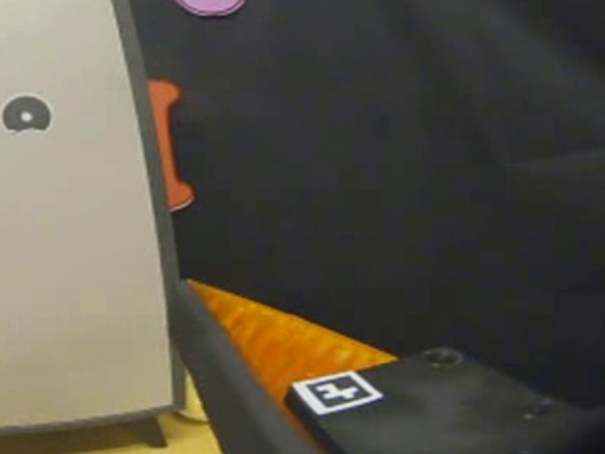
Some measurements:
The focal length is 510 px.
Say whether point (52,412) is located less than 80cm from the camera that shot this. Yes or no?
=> yes
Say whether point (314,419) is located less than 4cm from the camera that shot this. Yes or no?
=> no
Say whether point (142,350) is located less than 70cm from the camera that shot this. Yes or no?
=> yes
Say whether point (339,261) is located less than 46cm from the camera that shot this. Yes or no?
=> no
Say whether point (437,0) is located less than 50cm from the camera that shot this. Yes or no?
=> no
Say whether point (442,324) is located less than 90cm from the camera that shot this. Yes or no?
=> no
